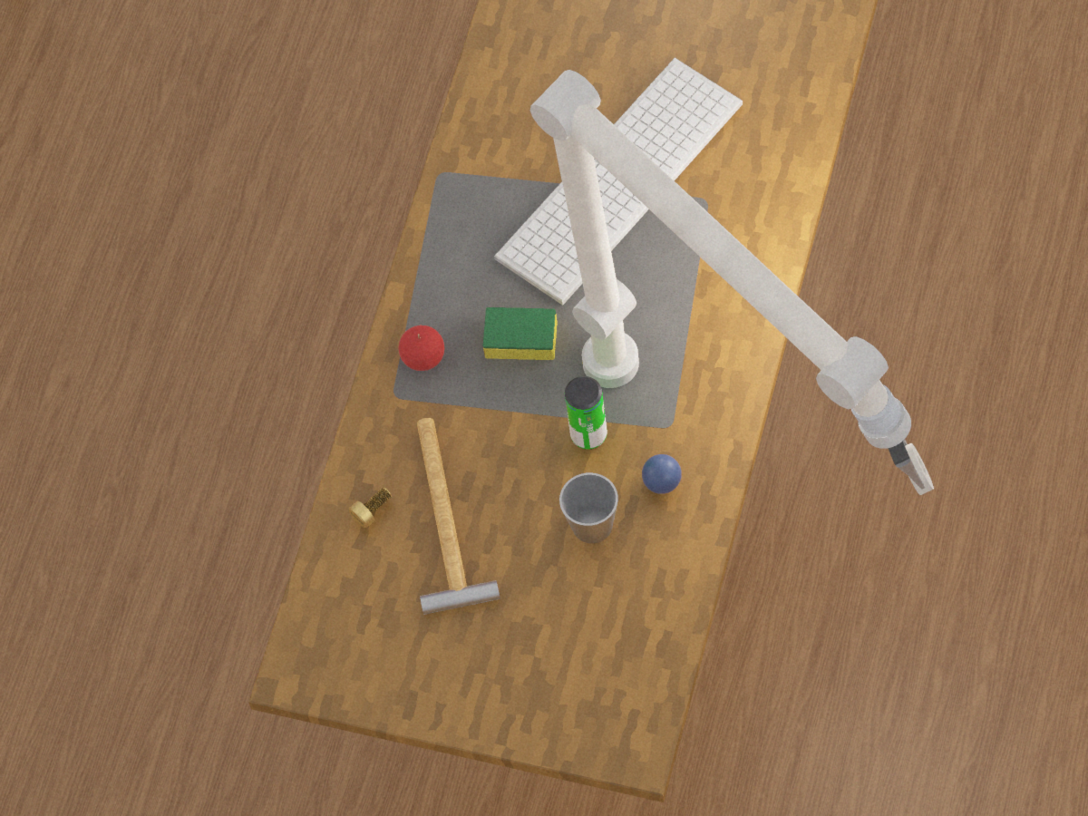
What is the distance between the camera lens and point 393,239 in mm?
6183

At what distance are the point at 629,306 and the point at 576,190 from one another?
337mm

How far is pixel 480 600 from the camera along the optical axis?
4.88 meters

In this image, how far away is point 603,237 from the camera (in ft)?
15.46

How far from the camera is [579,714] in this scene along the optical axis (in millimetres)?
4803

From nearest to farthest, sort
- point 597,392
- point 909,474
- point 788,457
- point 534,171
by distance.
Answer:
point 909,474
point 597,392
point 534,171
point 788,457

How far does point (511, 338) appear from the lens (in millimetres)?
5040

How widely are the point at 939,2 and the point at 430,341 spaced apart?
1.71 m

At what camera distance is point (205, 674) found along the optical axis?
582.0 cm

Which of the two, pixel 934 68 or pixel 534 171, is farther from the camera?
pixel 934 68

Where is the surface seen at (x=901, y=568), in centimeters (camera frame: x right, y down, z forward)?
(60.1, 26.9, 581.8)

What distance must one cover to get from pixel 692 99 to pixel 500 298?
0.44 meters

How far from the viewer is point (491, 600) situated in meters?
4.88

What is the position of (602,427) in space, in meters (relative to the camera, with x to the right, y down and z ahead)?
(0.084, 0.028, 4.951)

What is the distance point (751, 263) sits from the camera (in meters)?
4.38

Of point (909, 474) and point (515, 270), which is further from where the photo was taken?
point (515, 270)

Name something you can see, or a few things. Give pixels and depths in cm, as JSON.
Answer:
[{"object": "keyboard", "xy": [663, 135], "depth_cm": 520.9}, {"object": "bolt", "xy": [369, 508], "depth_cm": 494.4}]

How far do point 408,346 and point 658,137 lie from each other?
519 mm
